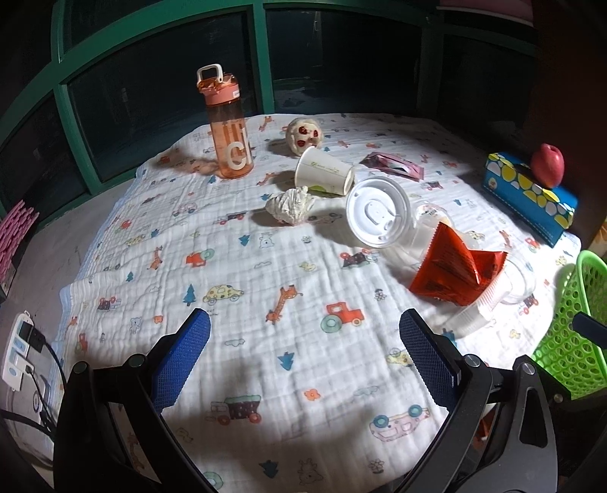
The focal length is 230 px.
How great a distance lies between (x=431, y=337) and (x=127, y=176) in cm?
79.2

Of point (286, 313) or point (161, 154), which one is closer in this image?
point (286, 313)

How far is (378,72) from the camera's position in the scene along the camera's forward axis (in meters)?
0.60

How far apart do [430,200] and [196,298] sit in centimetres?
39.8

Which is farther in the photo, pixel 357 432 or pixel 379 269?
pixel 379 269

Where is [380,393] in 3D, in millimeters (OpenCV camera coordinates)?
(67, 133, 171)

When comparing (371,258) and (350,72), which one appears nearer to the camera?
(371,258)

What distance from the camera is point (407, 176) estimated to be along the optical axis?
0.42 meters

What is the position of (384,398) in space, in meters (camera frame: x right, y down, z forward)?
(0.070, 0.136, 0.166)

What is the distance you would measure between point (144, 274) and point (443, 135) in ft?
2.89

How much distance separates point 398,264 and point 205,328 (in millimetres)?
238

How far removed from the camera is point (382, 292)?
249mm

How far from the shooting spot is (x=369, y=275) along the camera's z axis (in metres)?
0.27

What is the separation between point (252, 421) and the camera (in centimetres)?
15.9

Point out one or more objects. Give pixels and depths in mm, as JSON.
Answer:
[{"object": "cartoon-print cloth", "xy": [266, 266], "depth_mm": 287}]

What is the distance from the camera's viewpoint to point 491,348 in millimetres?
175

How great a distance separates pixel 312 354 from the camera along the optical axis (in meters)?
0.21

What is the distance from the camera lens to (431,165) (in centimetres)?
46.0
